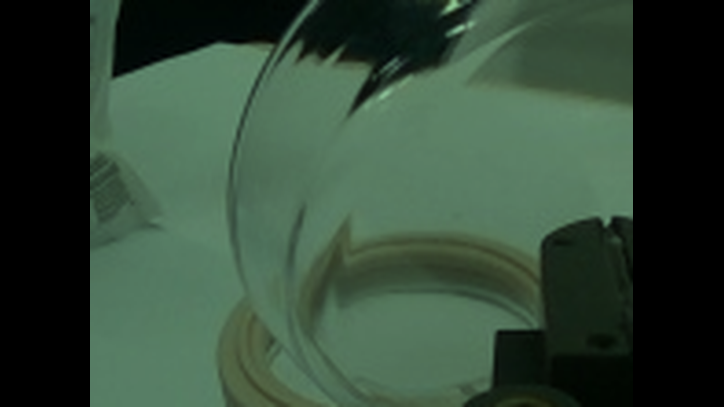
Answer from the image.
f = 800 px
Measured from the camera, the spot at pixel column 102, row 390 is 322 mm away.
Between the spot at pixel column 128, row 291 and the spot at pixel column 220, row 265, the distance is 40 mm.
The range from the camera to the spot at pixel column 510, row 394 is 73 mm.
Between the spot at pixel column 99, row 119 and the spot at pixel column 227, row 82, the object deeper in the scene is the spot at pixel column 227, row 82.
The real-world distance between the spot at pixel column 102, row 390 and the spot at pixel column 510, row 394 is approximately 276 mm.
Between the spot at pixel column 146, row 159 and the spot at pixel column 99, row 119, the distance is 103 mm.
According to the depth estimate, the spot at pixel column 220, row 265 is 394 mm from the camera.
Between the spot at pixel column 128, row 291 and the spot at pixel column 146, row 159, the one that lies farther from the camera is the spot at pixel column 146, row 159.
